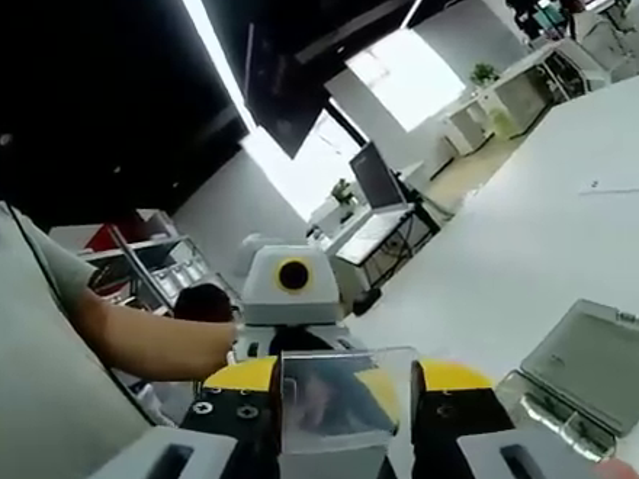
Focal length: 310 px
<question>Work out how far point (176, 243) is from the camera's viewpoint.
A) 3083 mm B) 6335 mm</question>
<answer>A</answer>
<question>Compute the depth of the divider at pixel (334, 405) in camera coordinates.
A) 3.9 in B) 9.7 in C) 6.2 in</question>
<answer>A</answer>
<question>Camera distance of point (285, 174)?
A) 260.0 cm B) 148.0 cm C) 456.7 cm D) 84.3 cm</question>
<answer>C</answer>
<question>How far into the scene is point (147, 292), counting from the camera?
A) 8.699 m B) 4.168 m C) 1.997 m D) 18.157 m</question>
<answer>C</answer>
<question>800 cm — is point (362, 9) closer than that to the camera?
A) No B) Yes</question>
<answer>B</answer>
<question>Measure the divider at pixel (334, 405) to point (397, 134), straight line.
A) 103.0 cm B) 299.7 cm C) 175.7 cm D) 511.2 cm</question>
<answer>D</answer>
